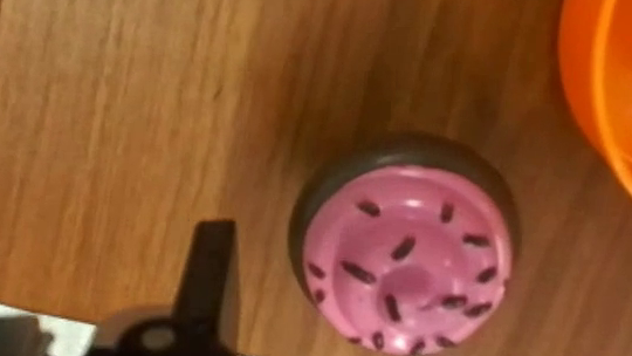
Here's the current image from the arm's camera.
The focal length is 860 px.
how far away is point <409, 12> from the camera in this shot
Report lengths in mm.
Around 195 mm

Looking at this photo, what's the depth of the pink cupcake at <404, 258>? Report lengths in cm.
Around 16.8 cm

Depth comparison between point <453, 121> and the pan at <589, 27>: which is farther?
Point <453, 121>

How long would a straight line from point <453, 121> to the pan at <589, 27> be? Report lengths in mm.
Around 47 mm

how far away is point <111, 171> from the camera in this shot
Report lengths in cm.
Around 21.0 cm

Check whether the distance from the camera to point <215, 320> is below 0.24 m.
Yes

